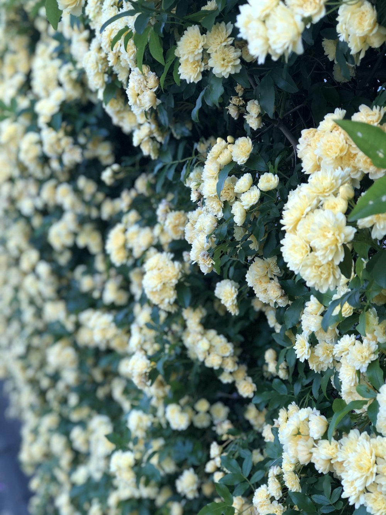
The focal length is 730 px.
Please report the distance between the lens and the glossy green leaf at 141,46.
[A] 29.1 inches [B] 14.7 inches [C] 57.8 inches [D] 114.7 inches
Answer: [A]
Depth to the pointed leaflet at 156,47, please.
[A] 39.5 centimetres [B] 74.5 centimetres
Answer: [B]
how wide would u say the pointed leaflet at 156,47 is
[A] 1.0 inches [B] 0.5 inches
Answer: [B]
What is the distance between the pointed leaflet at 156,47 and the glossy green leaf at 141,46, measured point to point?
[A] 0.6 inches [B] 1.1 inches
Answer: [A]
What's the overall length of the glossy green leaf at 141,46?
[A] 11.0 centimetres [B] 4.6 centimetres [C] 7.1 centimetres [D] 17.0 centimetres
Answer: [B]
